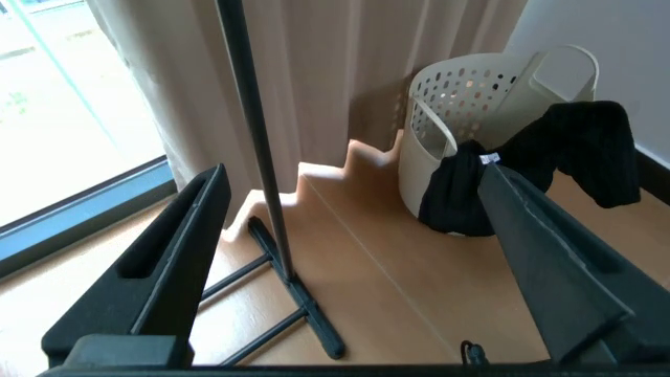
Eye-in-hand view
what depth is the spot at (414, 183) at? About 82.7cm.
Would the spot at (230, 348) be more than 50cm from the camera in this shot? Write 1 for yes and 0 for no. 1
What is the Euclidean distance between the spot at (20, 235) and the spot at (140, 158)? About 35.0cm.
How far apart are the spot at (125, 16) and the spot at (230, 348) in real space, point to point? About 65.9cm.
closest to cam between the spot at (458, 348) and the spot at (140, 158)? The spot at (458, 348).
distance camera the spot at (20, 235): About 85.9cm.
